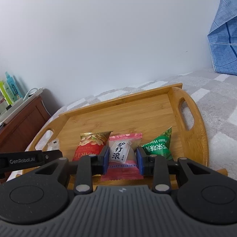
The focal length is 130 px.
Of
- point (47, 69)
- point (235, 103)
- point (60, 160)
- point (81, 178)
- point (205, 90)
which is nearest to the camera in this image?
point (81, 178)

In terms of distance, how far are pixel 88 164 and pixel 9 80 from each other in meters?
0.795

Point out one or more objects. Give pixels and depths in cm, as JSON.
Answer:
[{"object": "green pea packet", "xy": [159, 146], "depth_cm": 15.7}, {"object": "tray", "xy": [124, 113], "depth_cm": 31.3}, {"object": "red nut packet", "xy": [90, 146], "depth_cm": 20.2}]

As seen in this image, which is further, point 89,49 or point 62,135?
point 89,49

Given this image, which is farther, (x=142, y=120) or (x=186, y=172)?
(x=142, y=120)

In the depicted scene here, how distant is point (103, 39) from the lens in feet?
1.552

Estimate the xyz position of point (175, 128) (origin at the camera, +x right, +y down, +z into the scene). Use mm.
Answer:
(95, 17, 216)

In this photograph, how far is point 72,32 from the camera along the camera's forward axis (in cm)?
46.5

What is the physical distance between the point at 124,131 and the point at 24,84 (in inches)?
28.57

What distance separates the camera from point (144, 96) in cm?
33.2

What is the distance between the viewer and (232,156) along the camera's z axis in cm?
13.5

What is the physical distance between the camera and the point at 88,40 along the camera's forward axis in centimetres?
48.2

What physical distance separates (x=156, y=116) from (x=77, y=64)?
17.68 inches

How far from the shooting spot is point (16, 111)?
451mm

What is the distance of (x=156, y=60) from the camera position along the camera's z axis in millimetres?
491

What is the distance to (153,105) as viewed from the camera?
298 millimetres

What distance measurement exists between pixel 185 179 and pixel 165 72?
20.55 inches

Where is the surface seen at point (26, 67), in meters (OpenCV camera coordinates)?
(-0.507, -0.272, 0.586)
